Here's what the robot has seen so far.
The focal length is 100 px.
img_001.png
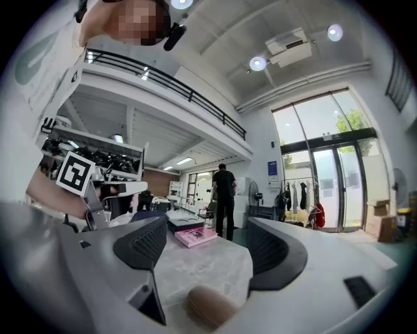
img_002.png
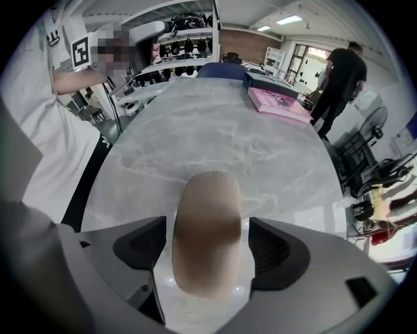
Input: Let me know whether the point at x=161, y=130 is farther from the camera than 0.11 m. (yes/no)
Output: Yes.
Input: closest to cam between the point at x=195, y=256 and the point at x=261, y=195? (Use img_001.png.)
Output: The point at x=195, y=256.
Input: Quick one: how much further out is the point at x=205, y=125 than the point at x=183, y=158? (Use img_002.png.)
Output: 0.04 m.
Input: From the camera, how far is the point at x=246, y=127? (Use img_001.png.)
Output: 3.88 m.
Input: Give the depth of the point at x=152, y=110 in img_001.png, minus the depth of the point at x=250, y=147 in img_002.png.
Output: 1.33 m.
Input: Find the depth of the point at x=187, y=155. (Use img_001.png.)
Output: 4.27 m.
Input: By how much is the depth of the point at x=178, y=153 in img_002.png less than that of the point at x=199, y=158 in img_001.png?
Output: 4.33 m.
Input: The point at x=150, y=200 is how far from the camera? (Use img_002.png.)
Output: 0.16 m.
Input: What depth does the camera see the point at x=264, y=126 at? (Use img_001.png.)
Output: 3.22 m.
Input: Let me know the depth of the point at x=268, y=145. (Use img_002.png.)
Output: 0.21 m.
